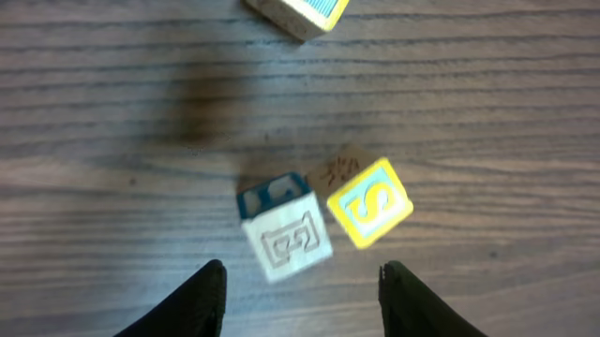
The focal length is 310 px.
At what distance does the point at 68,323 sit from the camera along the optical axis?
0.139 meters

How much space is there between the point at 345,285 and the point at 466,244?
7.9 cm

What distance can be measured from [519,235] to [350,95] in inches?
5.87

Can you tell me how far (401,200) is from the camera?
125 mm

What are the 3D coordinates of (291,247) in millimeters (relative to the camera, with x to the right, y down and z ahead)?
(-4, 30, 119)

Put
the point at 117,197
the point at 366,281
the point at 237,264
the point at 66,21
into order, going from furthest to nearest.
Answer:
the point at 366,281
the point at 237,264
the point at 117,197
the point at 66,21

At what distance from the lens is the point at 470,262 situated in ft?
0.617

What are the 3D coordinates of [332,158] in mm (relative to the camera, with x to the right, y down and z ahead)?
(15, -5, 143)

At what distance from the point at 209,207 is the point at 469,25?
149 mm

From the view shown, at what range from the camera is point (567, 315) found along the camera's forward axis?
0.228 metres

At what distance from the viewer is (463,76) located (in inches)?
5.93

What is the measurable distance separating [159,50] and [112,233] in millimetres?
81

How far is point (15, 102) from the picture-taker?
110 millimetres

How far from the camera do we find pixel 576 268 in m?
0.214

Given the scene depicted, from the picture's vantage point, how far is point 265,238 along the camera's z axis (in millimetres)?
115

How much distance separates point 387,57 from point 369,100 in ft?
0.068

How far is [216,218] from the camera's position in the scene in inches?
5.56

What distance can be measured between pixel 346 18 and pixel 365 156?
6.0cm

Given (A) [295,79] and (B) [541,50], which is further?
(B) [541,50]

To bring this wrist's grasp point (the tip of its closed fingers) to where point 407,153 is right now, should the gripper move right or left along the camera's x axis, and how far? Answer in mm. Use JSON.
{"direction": "right", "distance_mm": 55}

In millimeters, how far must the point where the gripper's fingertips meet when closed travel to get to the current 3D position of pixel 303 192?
34

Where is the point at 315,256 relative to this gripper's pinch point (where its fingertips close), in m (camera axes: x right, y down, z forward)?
(0.007, 0.001, 0.028)

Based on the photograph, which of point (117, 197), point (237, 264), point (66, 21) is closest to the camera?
point (66, 21)

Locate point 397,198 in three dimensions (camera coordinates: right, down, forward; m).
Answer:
(0.039, 0.012, 0.125)

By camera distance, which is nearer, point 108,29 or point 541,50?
point 108,29

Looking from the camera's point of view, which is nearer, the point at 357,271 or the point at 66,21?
the point at 66,21

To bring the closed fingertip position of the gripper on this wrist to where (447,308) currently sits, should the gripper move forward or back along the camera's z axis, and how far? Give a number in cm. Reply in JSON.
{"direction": "back", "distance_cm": 3.1}
